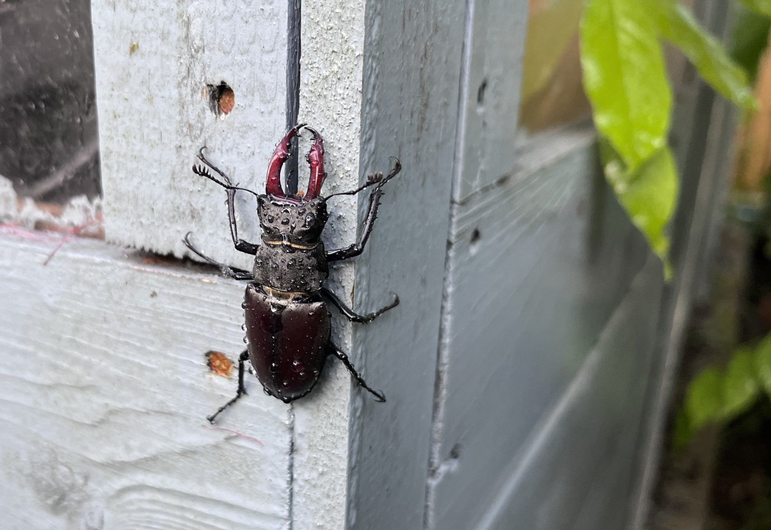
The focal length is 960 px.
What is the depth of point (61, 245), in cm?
23.3
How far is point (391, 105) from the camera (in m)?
0.198
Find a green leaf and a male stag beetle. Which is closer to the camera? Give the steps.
Green leaf: at (646, 195), depth ≈ 31.6 cm
Male stag beetle: at (291, 276), depth ≈ 20.6 cm
Comparison: 20.6 < 31.6
Closer to the camera: male stag beetle
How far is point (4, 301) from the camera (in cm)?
24.2
